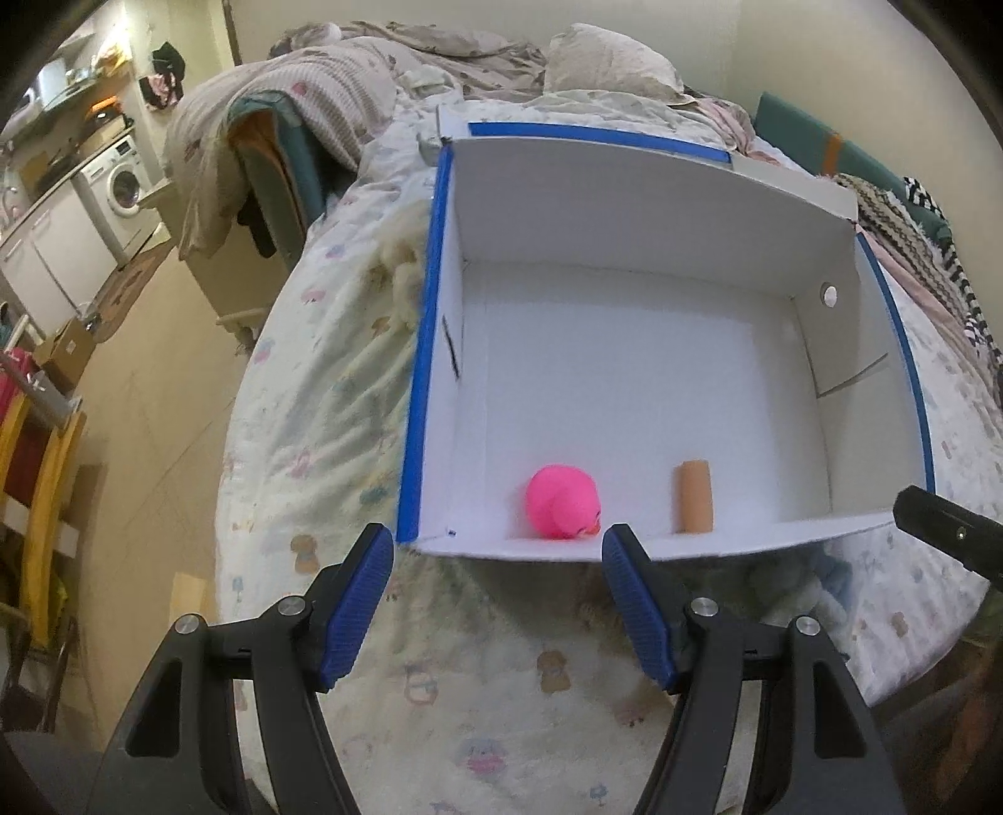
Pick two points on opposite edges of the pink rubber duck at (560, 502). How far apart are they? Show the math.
True span ~ 4.5 cm
Opposite edges: (525, 502), (599, 502)
Span in the image = 599 - 525 = 74 px
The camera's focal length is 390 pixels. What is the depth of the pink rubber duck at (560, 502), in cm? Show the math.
Depth = focal length * true span / span in the image = 390 * 4.5 / 74 = 23.7 cm
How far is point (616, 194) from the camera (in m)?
0.22
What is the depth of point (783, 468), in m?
0.25
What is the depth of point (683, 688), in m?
0.06
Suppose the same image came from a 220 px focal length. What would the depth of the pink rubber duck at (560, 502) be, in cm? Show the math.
Depth = focal length * true span / span in the image = 220 * 4.5 / 74 = 13.4 cm
